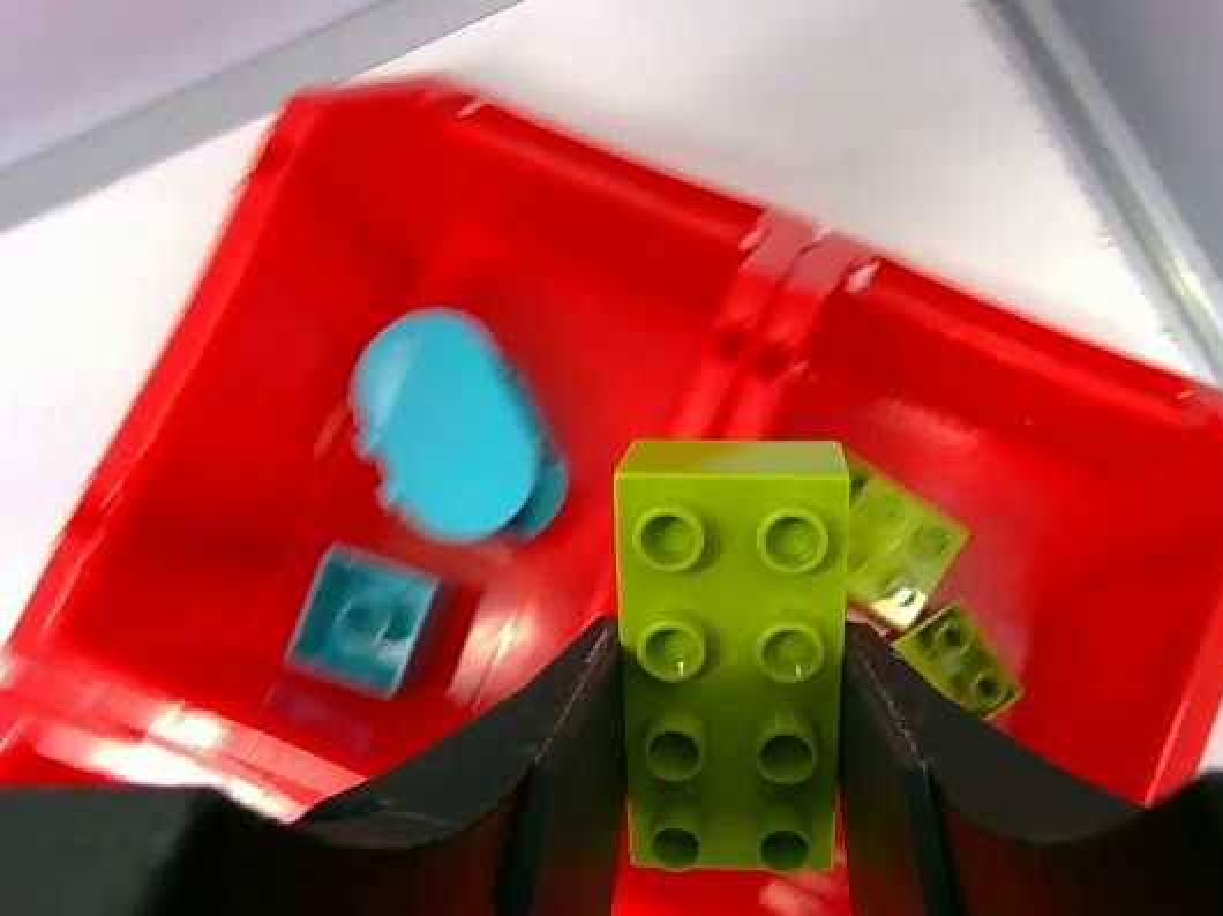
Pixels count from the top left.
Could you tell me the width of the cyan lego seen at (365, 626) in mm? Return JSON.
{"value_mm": 34}
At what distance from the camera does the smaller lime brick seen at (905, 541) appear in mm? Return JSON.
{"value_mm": 247}
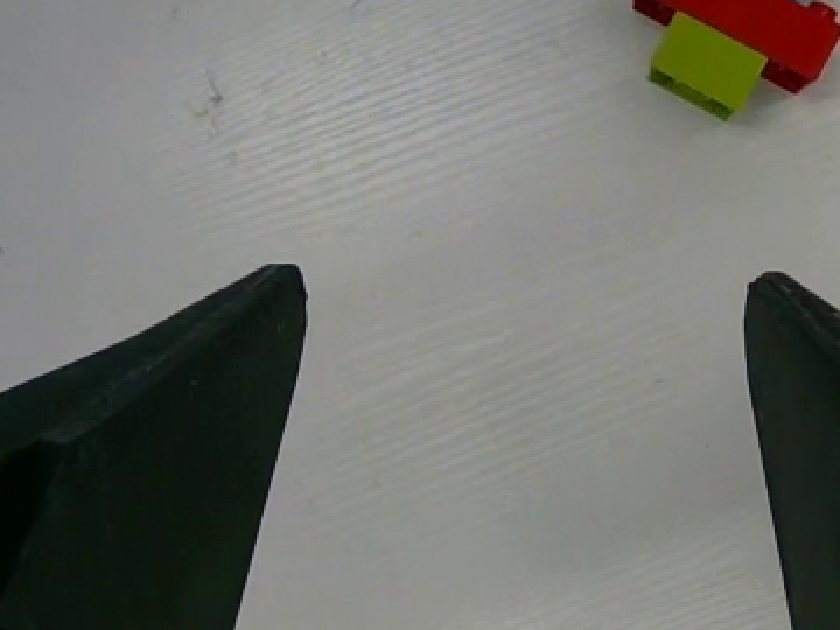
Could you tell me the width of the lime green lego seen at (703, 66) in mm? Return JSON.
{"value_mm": 30}
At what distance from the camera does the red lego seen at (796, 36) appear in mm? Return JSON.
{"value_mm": 275}
